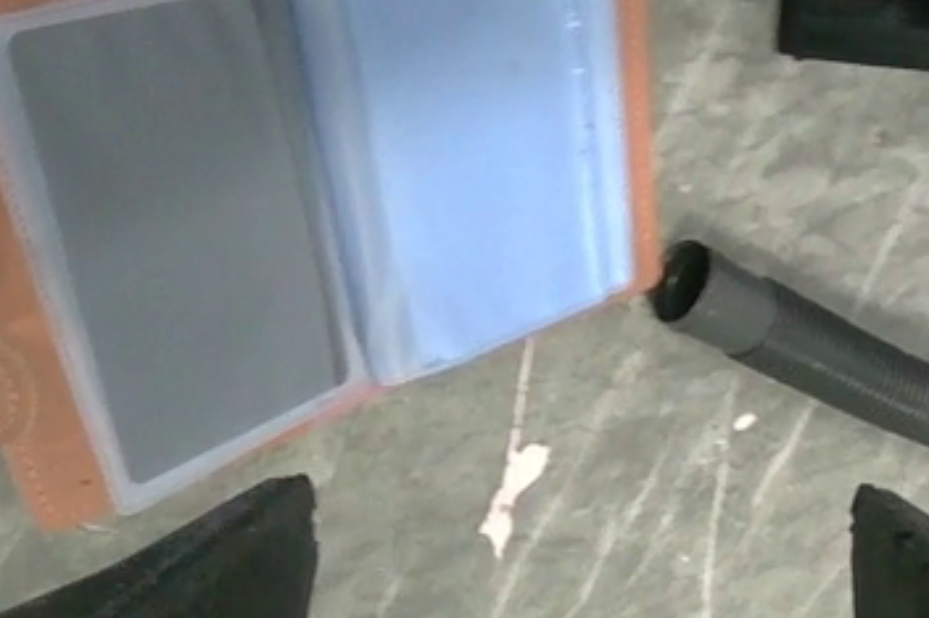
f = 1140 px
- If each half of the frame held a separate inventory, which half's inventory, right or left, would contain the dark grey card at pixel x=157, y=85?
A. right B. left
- B
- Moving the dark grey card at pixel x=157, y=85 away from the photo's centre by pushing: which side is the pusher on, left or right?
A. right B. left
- A
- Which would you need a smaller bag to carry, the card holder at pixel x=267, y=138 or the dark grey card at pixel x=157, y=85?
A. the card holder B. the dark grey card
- B
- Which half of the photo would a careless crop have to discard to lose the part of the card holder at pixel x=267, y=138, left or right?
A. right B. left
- B
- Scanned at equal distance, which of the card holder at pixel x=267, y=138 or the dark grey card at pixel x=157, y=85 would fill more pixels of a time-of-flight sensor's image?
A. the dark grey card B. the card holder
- B
